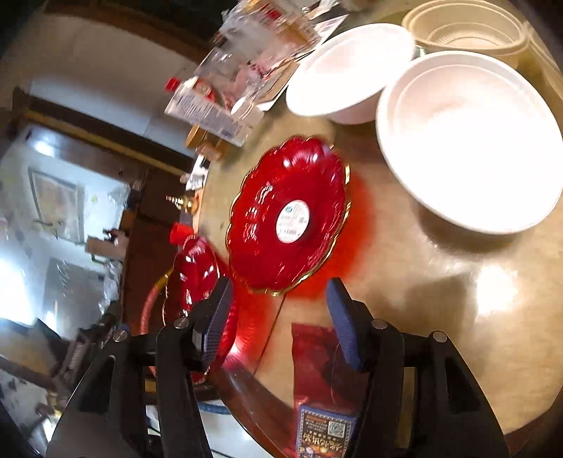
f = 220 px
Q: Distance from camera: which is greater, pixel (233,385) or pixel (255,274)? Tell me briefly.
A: Pixel (233,385) is more distant.
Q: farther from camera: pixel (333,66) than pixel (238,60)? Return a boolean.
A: false
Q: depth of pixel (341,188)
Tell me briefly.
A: Roughly 156 millimetres.
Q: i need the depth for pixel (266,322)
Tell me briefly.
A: 250 millimetres from the camera.
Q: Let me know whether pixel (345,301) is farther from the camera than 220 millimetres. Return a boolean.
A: false
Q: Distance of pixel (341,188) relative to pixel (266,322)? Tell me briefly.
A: 183 millimetres
